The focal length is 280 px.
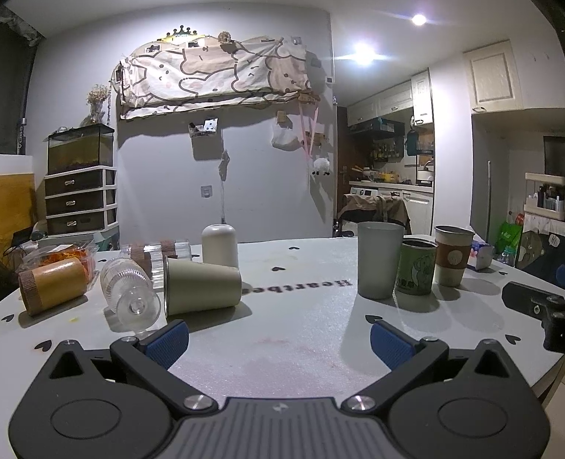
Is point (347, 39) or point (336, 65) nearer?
point (347, 39)

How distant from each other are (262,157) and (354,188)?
2218mm

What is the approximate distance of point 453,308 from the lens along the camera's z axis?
0.350 metres

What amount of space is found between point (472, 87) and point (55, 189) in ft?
8.046

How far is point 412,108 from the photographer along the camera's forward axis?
2.226 meters

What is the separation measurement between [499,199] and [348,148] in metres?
2.195

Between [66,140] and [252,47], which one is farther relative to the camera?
[252,47]

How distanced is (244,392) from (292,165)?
4.066ft

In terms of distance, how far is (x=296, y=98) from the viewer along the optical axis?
1.266 metres

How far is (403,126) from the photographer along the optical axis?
2.876 metres

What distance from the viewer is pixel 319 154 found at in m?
1.361

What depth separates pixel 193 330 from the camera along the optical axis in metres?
0.309

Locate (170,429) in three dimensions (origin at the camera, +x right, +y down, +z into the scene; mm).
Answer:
(-25, 43, 45)

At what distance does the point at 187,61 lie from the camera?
1123 millimetres

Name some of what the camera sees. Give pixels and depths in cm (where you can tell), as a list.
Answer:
- clear ribbed glass [130, 291]
- beige cup [203, 291]: 33.5 cm
- plastic food box [64, 252]
- orange-sleeved cup [53, 285]: 31.6 cm
- white cup [220, 244]: 43.6 cm
- white table [280, 343]: 28.9 cm

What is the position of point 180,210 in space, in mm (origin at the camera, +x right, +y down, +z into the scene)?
(-489, -100, 1271)

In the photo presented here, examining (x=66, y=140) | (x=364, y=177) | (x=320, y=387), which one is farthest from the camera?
(x=364, y=177)

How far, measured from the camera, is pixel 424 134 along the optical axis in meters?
2.422
